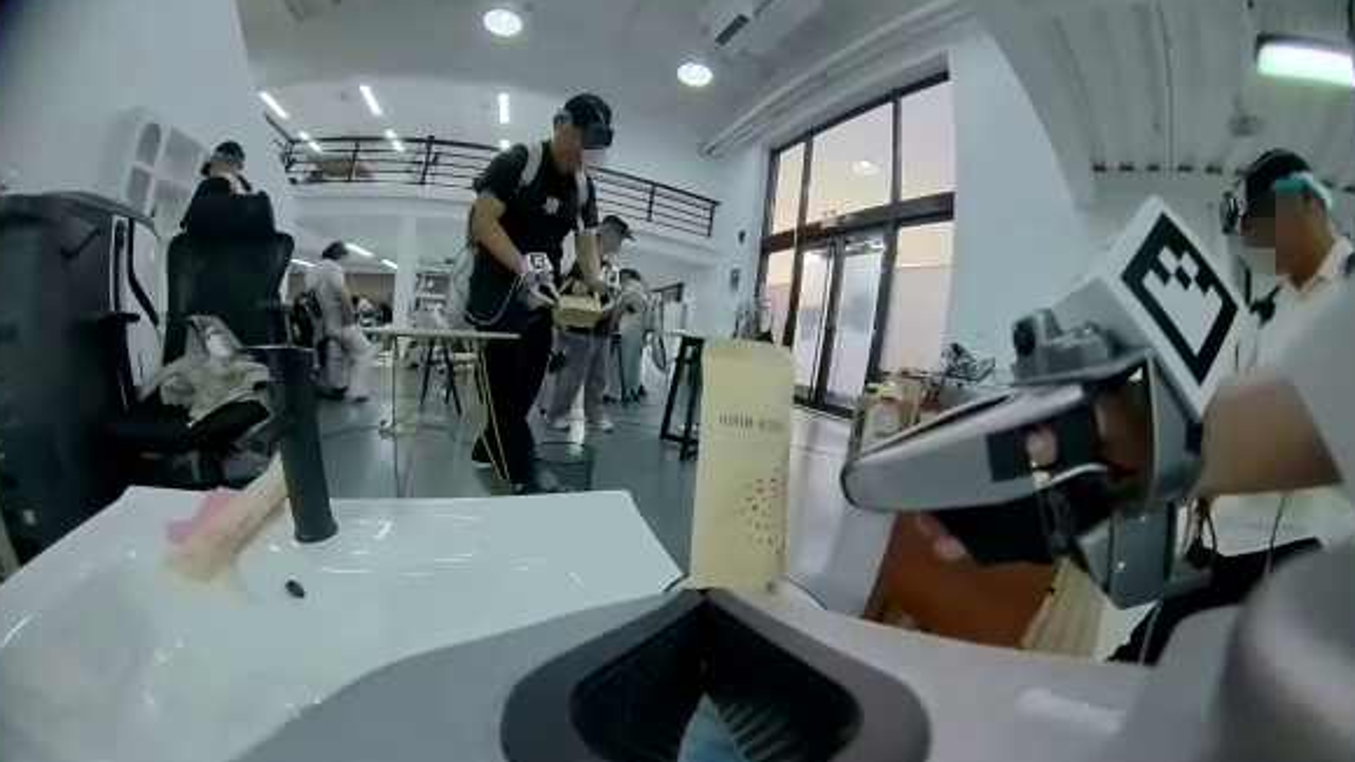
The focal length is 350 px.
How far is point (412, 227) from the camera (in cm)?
356.1
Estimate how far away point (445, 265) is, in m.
4.423
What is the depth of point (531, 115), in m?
4.382
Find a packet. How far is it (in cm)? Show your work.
Position in the image: (739, 463)
Endpoints: (699, 463), (787, 468)
Apparent span = √((787 - 699)² + (468 - 463)²) = 88 px
Actual span ≈ 4.3 cm
Depth = focal length · actual span / apparent span = 350 · 4.3 / 88 = 17.1 cm
